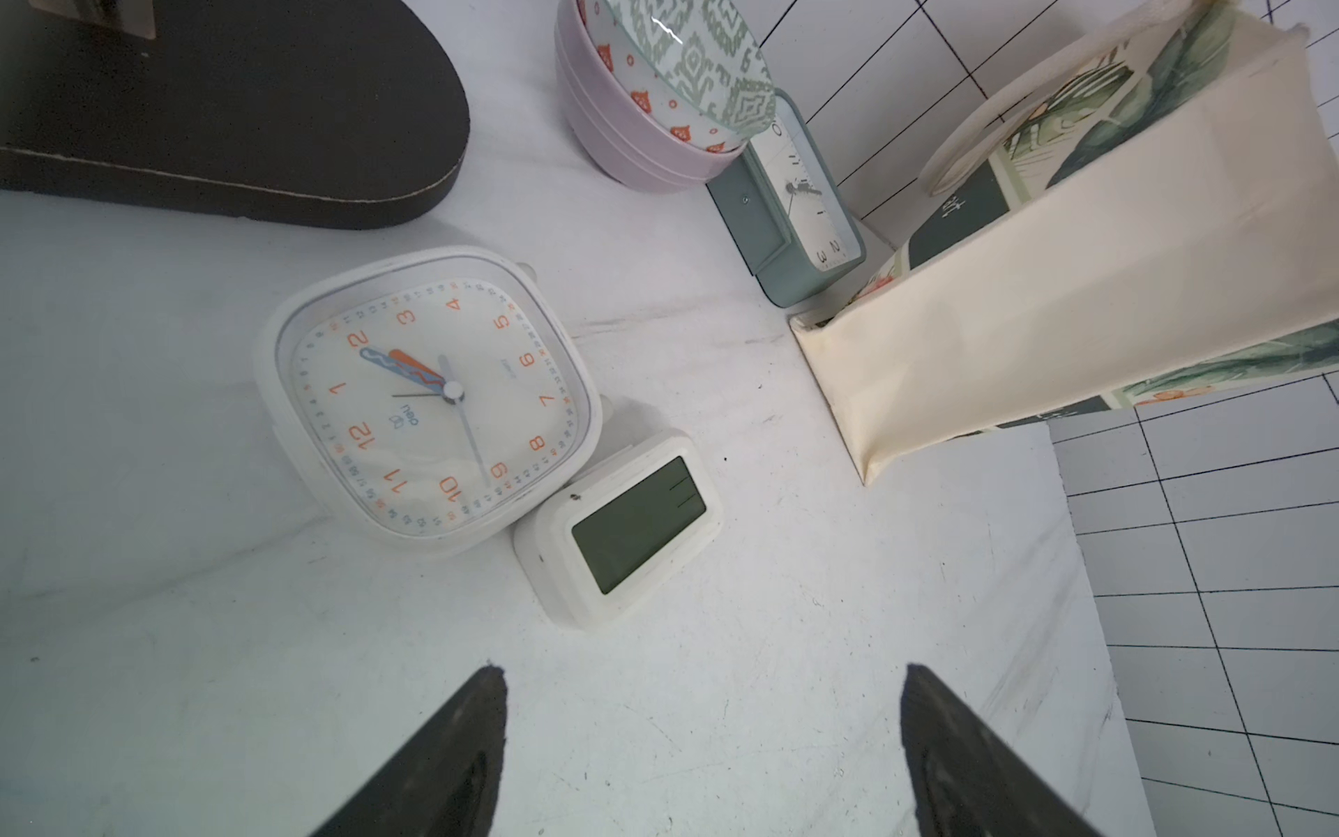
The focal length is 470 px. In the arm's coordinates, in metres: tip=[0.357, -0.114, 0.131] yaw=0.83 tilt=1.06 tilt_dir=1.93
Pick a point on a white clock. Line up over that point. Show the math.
White clock: at (429, 396)
Spot straight below the gripper: (501, 665)
Gap right in the image ≈ -0.047 m
Gap up in the image ≈ 0.079 m
Image right, in the arm's axes = (cos(yaw), sin(yaw)) = (cos(0.83), sin(0.83)) = (0.675, 0.738)
Image up, in the arm's axes = (-sin(yaw), cos(yaw)) = (-0.738, 0.675)
Move = gap right × image right + gap up × image up = -0.047 × (0.675, 0.738) + 0.079 × (-0.738, 0.675) = (-0.090, 0.019) m
New position = tip + move = (0.357, -0.114) + (-0.090, 0.019) = (0.267, -0.095) m
Distance to move = √((-0.090)² + 0.019²) = 0.092 m
Lined up to begin with (within 0.02 m)? 0.092 ≥ 0.02, so no
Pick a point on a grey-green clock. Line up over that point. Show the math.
Grey-green clock: at (778, 201)
Spot straight below the gripper: (501, 665)
Gap right in the image ≈ 0.126 m
Gap up in the image ≈ 0.263 m
Image right, in the arm's axes = (cos(yaw), sin(yaw)) = (cos(0.83), sin(0.83)) = (0.675, 0.738)
Image up, in the arm's axes = (-sin(yaw), cos(yaw)) = (-0.738, 0.675)
Move = gap right × image right + gap up × image up = 0.126 × (0.675, 0.738) + 0.263 × (-0.738, 0.675) = (-0.109, 0.271) m
New position = tip + move = (0.357, -0.114) + (-0.109, 0.271) = (0.248, 0.157) m
Distance to move = √((-0.109)² + 0.271²) = 0.292 m
Lined up to begin with (within 0.02 m)? 0.292 ≥ 0.02, so no
